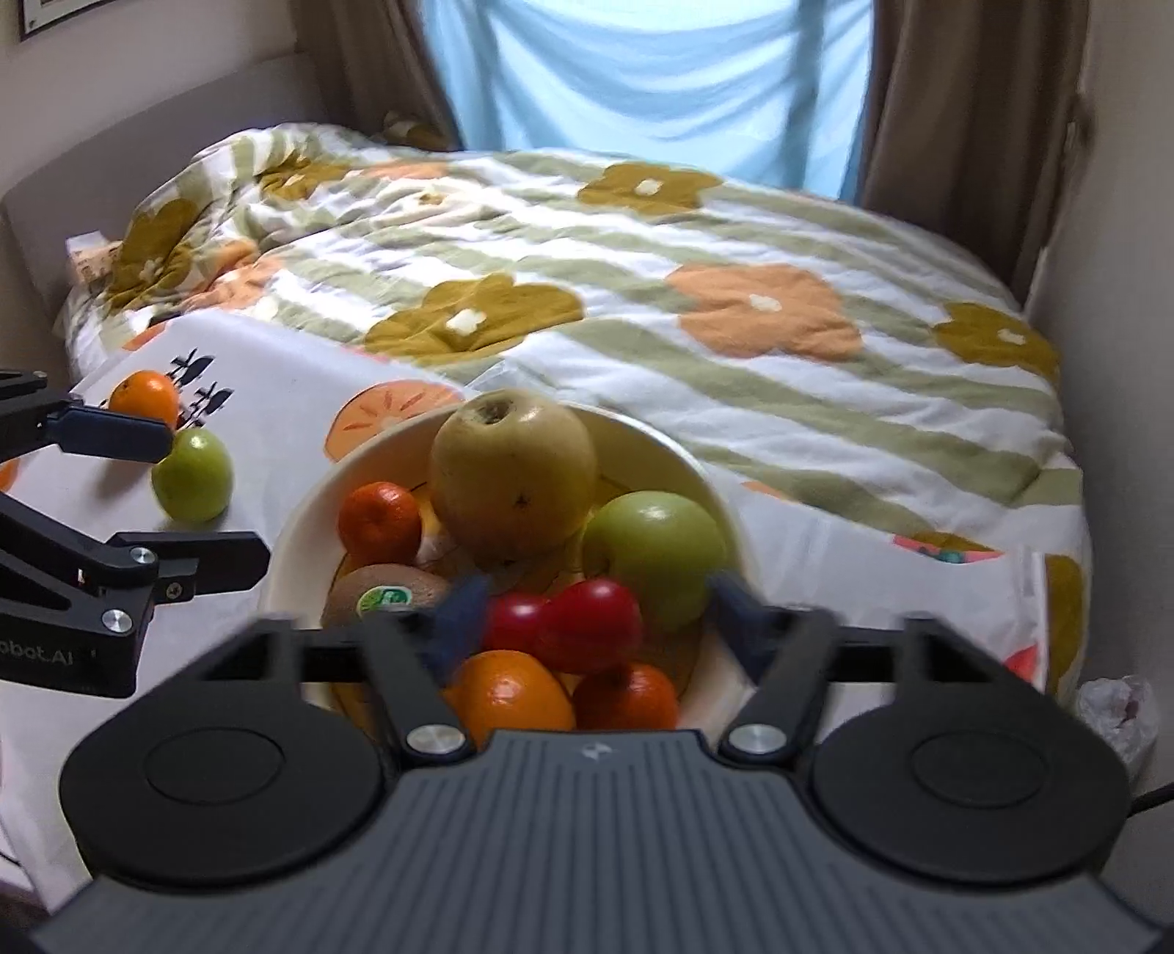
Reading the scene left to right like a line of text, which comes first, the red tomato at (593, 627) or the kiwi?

The kiwi

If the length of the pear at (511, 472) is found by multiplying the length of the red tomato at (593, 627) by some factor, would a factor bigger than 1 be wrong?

No

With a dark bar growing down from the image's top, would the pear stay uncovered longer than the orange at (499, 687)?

No

